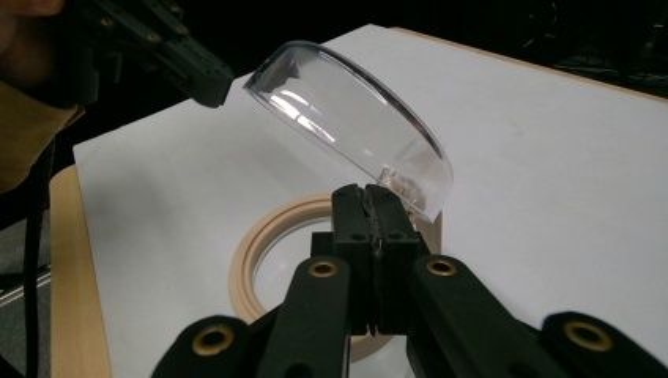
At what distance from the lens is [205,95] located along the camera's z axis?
203mm

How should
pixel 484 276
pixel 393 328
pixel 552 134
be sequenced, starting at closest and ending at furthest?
pixel 393 328, pixel 484 276, pixel 552 134

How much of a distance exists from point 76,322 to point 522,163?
37.4cm

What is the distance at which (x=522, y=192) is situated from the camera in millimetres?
271

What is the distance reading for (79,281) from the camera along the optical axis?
0.904ft

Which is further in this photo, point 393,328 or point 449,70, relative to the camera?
point 449,70

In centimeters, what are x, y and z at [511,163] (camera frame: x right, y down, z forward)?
(15.5, -2.2, 29.7)

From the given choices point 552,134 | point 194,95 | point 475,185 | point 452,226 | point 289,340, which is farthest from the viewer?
point 552,134

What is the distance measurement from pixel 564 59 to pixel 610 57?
0.16m

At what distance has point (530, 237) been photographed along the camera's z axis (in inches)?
9.52

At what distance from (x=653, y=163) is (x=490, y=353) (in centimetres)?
32.7

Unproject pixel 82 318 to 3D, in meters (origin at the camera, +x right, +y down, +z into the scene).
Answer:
(-0.184, 0.096, 0.249)

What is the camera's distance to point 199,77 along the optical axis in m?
0.20

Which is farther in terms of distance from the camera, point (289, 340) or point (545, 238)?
point (545, 238)

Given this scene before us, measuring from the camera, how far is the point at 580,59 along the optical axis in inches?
59.61

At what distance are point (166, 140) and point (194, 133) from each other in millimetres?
34

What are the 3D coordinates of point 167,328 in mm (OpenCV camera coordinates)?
(-113, 95, 232)

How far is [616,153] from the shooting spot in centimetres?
28.6

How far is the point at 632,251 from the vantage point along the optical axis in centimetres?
22.2

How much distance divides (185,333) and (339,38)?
578 mm

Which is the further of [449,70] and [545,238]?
[449,70]

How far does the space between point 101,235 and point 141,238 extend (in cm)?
4.2

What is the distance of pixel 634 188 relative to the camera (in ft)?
0.85
